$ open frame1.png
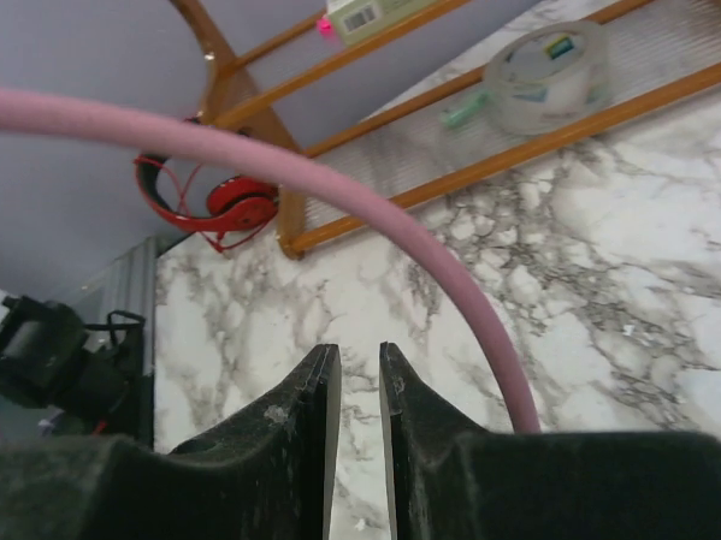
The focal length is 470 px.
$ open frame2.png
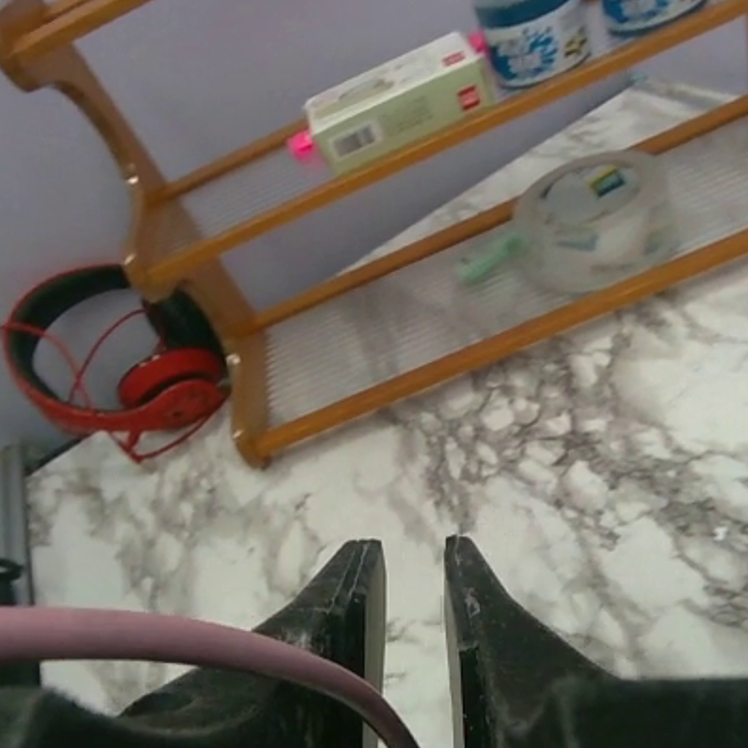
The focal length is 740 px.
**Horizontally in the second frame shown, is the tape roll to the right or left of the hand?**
right

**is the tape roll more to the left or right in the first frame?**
right

